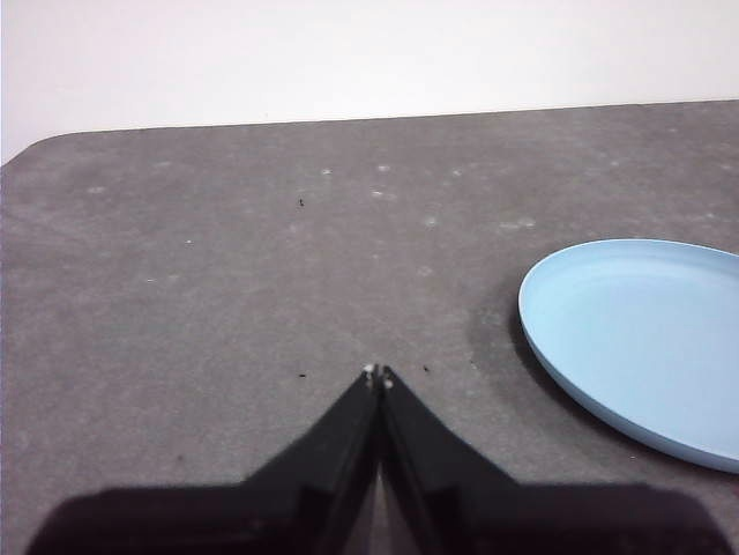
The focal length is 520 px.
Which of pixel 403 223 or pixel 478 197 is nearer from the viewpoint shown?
pixel 403 223

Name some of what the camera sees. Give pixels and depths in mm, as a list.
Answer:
- plate (641,342): 320 mm

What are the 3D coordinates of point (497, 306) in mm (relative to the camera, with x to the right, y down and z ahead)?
(82, 20, 362)

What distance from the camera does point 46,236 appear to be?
0.458 metres

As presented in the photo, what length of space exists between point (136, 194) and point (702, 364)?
504mm

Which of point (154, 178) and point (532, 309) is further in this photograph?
point (154, 178)

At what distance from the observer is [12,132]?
0.704m

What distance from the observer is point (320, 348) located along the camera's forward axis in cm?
32.5

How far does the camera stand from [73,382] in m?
0.304

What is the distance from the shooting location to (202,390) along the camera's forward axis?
29.7 cm

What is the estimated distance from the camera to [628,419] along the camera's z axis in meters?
0.247

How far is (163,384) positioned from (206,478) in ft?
0.247

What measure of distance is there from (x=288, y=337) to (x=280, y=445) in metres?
0.087

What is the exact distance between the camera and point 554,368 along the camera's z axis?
279 millimetres

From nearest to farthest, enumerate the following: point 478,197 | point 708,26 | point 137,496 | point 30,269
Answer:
point 137,496, point 30,269, point 478,197, point 708,26

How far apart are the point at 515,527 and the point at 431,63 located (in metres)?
0.753

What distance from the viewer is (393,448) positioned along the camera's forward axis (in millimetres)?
98

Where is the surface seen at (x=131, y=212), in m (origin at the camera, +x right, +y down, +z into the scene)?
(-0.234, -0.063, 0.498)
